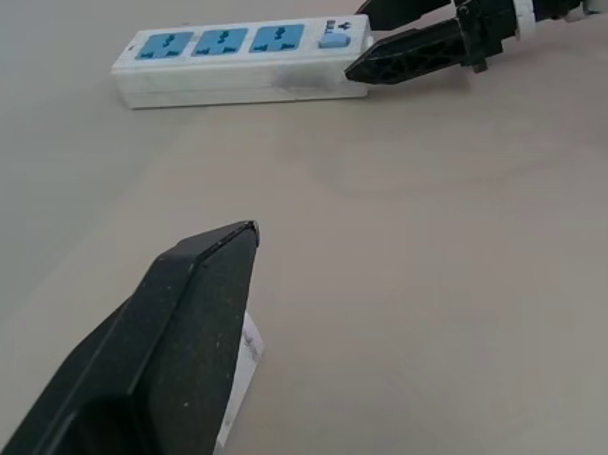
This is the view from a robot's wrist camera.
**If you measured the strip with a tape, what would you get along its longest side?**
16.4 cm

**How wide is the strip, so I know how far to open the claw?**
5.6 cm

